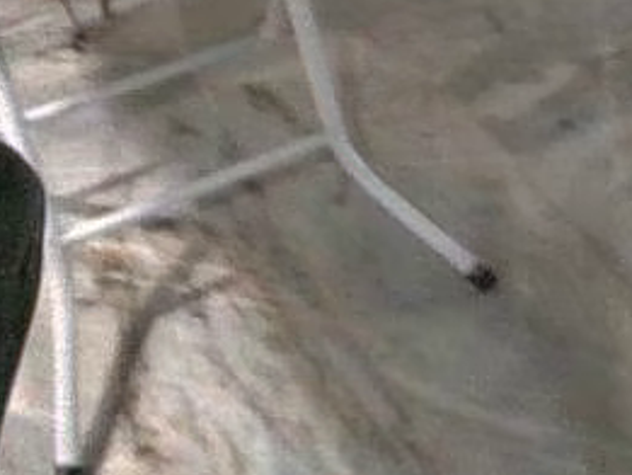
Prompt: Report the point-to-point distance between the table legs near x=311, y=47 and the spot at pixel x=240, y=207. A rough figure will do. Don't use digits.
Response: twenty-four centimetres

Prompt: Measure the spot at pixel x=516, y=398 to the spot at pixel x=88, y=262, straight line. A rough figure will do. Don't use digits.
Response: fifty centimetres

Prompt: Please report the distance between the lens and the spot at pixel x=565, y=415. A rough figure will do. Don't use digits.
Response: ninety-nine centimetres

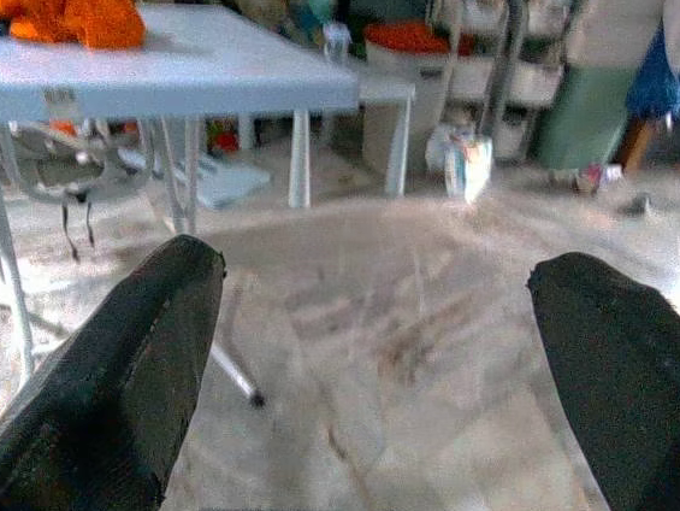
Prompt: Report the point-to-point distance between the spot at pixel x=613, y=289 and the spot at pixel x=526, y=489. A rough figure will do. Don't use digits.
Response: one hundred three centimetres

Prompt: Measure the spot at pixel x=397, y=430 to the spot at pixel x=254, y=468, straight line. A rough figure will do. Don't use digits.
Response: thirty-one centimetres

Prompt: Please report the distance between the lens and the spot at pixel x=93, y=275. A rough figure will do. Don't use digits.
Response: one hundred forty centimetres

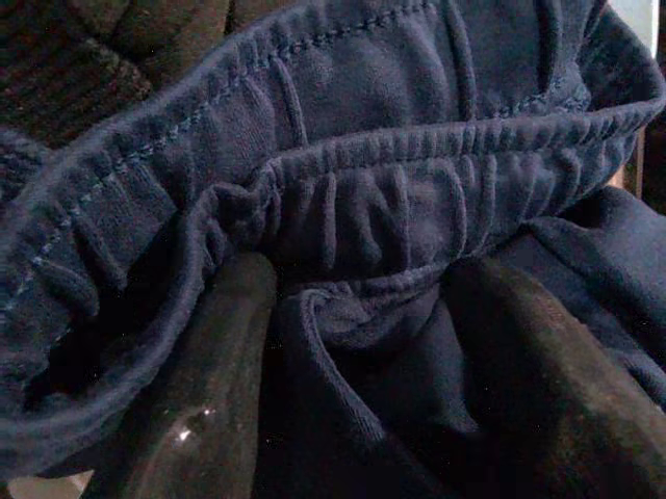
Prompt: Report the point-to-point distance between the spot at pixel x=122, y=373 and the navy elastic waistband near x=343, y=198. A rough figure will do. Don't use digits.
Response: six centimetres

Prompt: Measure the spot at pixel x=378, y=29 to the spot at pixel x=256, y=348, straight line. A rough figure will do. Don't use digits.
Response: eight centimetres

Prompt: Please report the distance between the lens and the spot at pixel x=256, y=348. A rough figure will do. Don't use digits.
Response: seven centimetres

